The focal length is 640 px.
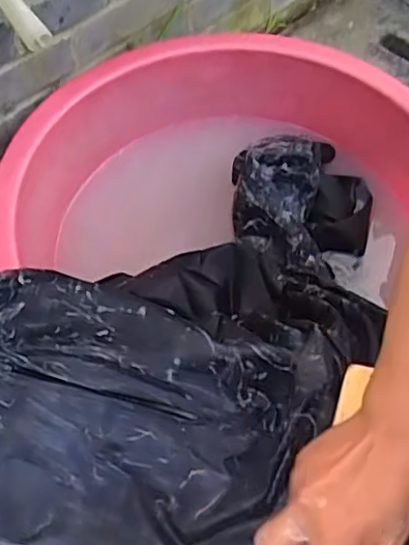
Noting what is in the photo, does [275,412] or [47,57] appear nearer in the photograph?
[275,412]

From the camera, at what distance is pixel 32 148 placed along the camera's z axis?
2.305ft

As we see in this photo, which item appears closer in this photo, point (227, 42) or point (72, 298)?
point (72, 298)

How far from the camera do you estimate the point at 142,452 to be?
540 mm

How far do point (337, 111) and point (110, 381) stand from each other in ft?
1.57

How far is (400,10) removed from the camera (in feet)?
3.42

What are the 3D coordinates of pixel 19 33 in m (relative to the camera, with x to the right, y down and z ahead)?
(-0.193, -0.248, 0.651)

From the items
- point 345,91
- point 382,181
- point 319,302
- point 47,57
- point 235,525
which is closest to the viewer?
point 235,525

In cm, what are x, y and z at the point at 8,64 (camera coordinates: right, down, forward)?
(-21.6, -22.9, 69.5)

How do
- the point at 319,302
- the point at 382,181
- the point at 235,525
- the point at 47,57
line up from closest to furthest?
the point at 235,525 < the point at 319,302 < the point at 47,57 < the point at 382,181

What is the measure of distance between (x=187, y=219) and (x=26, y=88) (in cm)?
28.2

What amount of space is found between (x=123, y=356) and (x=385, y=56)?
0.72m

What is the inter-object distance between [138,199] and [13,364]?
362 mm

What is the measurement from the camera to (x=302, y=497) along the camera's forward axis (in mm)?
418

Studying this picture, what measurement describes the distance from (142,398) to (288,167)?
325mm

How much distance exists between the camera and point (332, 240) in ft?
2.53

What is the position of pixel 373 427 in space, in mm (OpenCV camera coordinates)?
(108, 98, 423)

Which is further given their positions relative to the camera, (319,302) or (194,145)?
(194,145)

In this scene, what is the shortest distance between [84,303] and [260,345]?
153mm

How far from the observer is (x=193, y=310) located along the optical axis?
2.019 ft

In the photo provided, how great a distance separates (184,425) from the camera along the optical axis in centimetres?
54.7

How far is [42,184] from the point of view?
0.73 metres

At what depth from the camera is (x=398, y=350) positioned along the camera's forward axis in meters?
0.42
